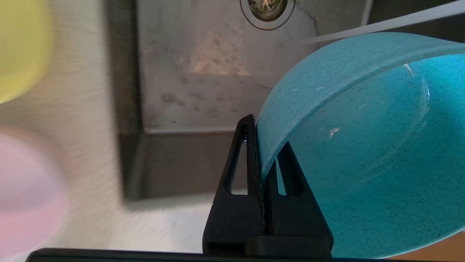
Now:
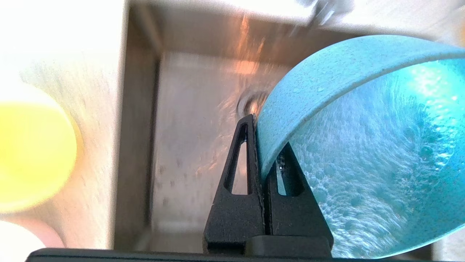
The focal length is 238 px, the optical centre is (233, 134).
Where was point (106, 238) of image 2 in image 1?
[111, 149]
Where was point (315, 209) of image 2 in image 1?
on the gripper
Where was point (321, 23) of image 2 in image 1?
out of view
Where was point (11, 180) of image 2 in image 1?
out of view
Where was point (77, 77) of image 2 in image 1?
out of view
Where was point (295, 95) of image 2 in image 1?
on the gripper
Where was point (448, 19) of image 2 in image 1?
out of view
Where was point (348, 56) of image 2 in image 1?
on the gripper
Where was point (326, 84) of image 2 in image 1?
on the gripper
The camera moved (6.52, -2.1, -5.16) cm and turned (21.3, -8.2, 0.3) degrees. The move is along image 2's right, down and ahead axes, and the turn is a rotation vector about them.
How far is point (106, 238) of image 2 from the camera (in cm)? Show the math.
In image 1: (111, 149)
Lens distortion: small
Without the rotation = (111, 149) rotated by (-21.3, 8.2, -0.3) degrees = (143, 241)
Parallax in x = 143 - 106 = 37 px
Pixels from centre = 143 - 233 = -90 px
Depth = (focal length * move right - pixels from centre * move ahead) / parallax = (238 * 6.52 - (-90) * (-5.16)) / 37 = (1551.76 - 464.4) / 37 = 1087.36 / 37 = 29.4 cm
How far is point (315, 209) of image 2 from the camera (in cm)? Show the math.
In image 1: it moves with the camera, so can't triangulate
Estimated depth: about 7.9 cm
